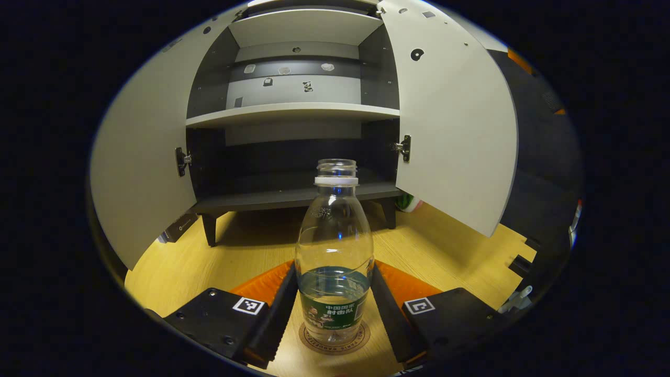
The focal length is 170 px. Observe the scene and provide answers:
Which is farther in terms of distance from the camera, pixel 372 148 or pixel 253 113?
pixel 372 148

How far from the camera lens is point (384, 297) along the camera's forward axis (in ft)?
0.270

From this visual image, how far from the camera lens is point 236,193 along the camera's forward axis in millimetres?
323

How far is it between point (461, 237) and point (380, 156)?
1.097 feet

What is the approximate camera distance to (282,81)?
439 millimetres

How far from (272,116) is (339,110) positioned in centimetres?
14.5

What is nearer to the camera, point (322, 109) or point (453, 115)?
point (453, 115)

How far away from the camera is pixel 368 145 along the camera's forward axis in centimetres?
49.5

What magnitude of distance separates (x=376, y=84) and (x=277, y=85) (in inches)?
12.82

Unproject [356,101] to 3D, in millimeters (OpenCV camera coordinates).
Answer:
(80, -372, 533)

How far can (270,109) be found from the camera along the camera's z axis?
23.9 centimetres

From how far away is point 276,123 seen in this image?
460 mm

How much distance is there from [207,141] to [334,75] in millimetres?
490

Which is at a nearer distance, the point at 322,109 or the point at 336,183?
the point at 336,183

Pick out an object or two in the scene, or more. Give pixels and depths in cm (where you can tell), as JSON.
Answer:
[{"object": "bottle", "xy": [335, 251], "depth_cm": 10.0}, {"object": "cabinet", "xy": [292, 110], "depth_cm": 25.8}, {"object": "round coaster", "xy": [336, 349]}]

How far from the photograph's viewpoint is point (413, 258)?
0.938 ft

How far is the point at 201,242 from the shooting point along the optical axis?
304 mm

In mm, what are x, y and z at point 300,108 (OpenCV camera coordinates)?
(-58, -160, 252)
